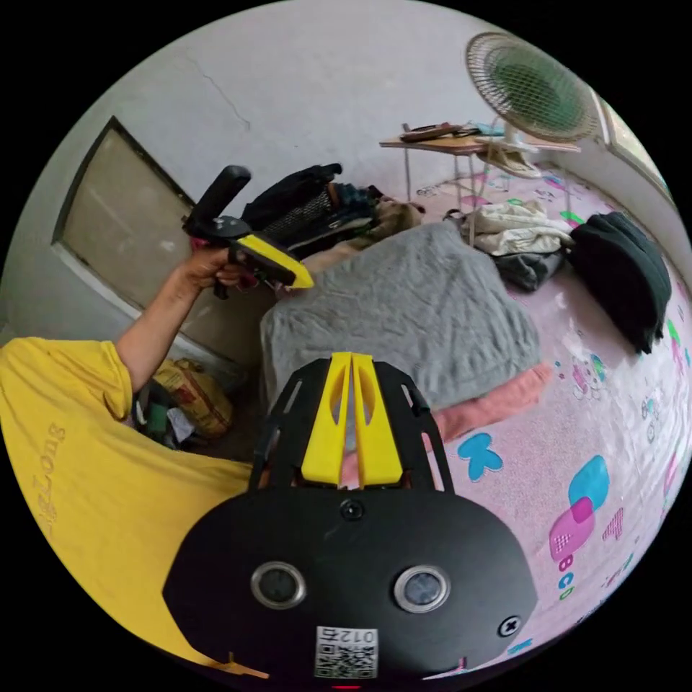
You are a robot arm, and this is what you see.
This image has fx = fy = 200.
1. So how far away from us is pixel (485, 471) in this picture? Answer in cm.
Roughly 31.0 centimeters.
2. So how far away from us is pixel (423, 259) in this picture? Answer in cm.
Roughly 26.6 centimeters.
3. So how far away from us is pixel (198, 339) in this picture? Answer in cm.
Roughly 117.9 centimeters.
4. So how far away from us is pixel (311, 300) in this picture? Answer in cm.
Roughly 31.7 centimeters.
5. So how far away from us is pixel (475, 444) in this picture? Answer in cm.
Roughly 34.4 centimeters.
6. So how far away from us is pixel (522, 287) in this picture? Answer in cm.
Roughly 41.0 centimeters.
